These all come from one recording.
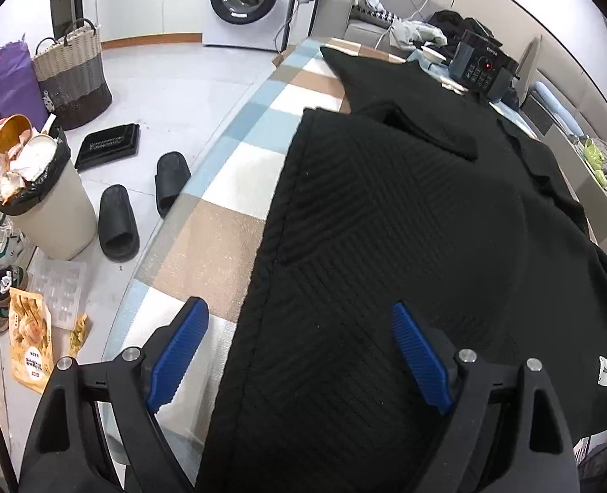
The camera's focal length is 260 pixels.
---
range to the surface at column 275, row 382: 0.103 m
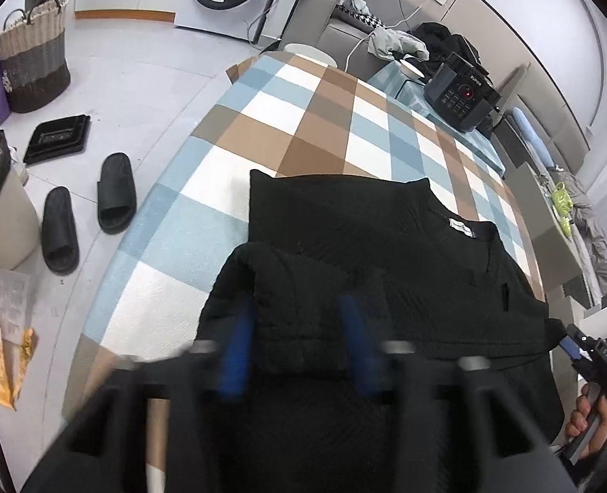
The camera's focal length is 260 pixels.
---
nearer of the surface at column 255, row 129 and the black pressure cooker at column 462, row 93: The surface at column 255, row 129
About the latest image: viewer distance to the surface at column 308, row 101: 0.308 m
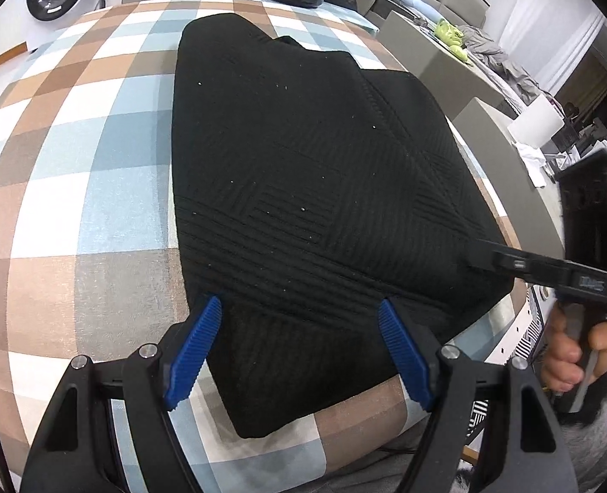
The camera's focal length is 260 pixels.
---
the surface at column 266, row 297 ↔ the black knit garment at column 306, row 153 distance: 0.102 m
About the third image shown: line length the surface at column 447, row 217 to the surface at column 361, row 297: 0.108 m
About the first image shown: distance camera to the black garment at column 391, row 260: 0.138 m
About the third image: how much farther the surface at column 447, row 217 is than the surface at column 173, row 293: 0.056 m
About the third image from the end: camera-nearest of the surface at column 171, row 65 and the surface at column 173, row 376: The surface at column 173, row 376
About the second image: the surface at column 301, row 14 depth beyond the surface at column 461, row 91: 0.277 m
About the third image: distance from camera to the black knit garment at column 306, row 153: 0.173 m
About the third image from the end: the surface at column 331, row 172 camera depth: 0.141 m
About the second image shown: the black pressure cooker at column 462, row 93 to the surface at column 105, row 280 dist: 1.046 m
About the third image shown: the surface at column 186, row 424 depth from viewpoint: 0.106 m
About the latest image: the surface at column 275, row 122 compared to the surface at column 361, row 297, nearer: The surface at column 361, row 297
